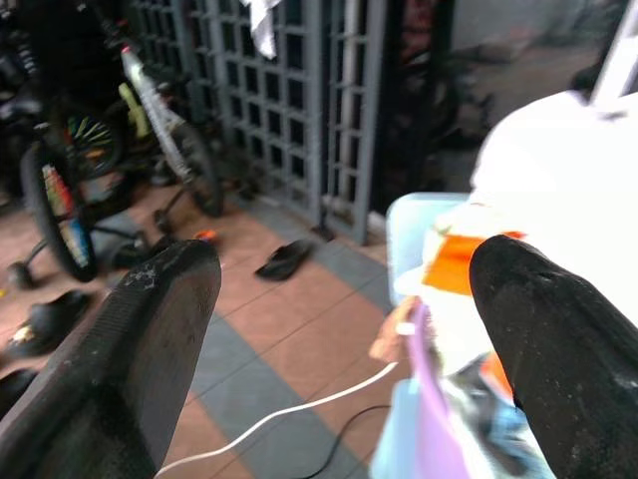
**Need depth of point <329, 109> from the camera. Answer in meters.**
1.29 metres from the camera.

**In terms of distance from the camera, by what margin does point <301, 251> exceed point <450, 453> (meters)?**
1.03 metres.

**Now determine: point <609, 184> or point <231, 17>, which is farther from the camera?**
I think point <231, 17>.

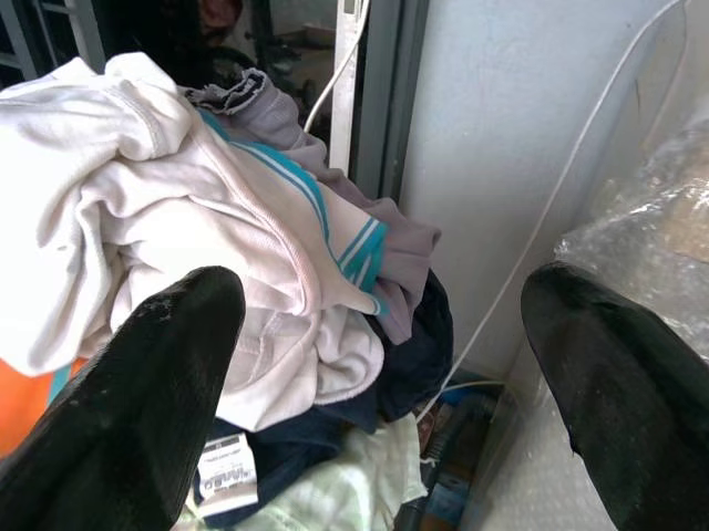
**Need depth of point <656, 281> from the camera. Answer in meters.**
0.23 metres from the camera.

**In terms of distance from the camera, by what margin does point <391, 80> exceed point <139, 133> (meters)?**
0.58 metres.

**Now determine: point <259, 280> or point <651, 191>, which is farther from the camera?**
I think point <651, 191>.

